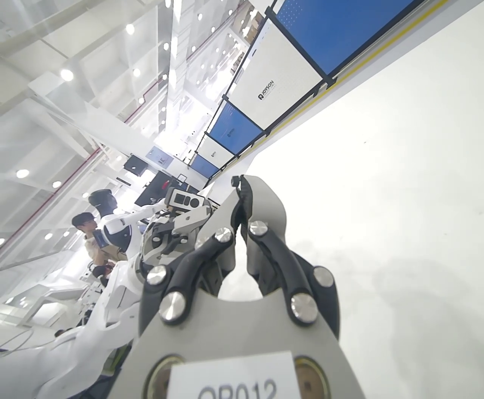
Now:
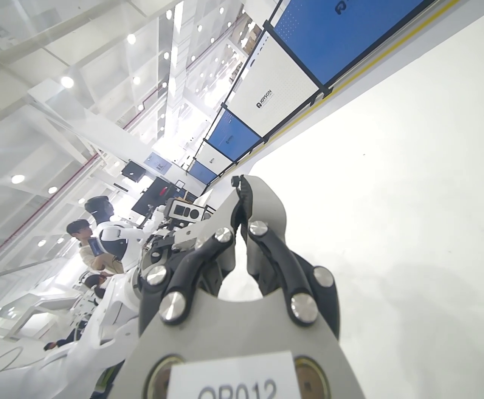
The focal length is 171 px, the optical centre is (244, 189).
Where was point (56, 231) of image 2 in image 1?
[62, 224]
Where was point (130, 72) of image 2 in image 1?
[130, 64]
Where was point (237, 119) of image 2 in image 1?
[238, 111]
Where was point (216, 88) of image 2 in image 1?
[217, 80]
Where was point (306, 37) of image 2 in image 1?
[310, 24]
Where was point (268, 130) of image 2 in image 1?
[270, 122]
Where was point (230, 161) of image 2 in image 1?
[232, 155]
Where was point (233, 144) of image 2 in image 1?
[234, 138]
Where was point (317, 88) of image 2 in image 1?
[320, 78]
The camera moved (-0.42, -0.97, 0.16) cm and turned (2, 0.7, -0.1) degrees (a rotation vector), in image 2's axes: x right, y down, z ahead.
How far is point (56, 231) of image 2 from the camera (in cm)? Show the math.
Same point in image 1: (62, 224)
Lens distortion: too large to triangulate
Estimated depth ≈ 587.4 cm
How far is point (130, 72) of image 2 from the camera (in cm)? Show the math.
Same point in image 1: (130, 64)
Lens distortion: small
Corrected for the turn = (130, 64) rotated by (-2, -0.7, 0.1) degrees = (130, 72)
Shift in x = 130 - 130 = 0 px, too small to triangulate
Estimated depth ≈ 567.4 cm
